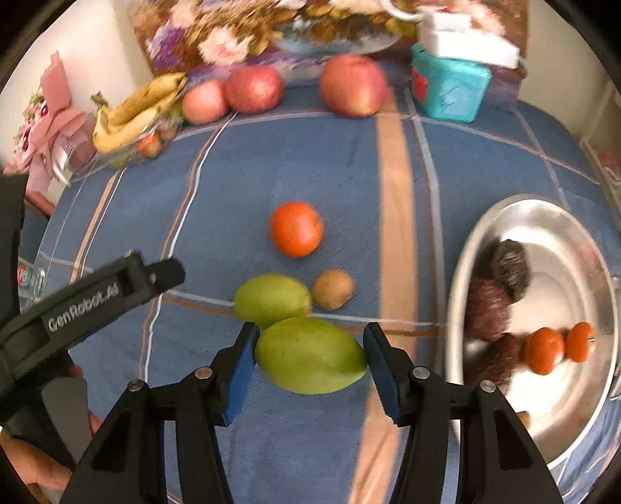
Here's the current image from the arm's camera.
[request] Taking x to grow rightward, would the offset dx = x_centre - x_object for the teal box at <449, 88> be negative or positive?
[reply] negative
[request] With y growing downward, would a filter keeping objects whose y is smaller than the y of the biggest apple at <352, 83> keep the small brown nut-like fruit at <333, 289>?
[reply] no
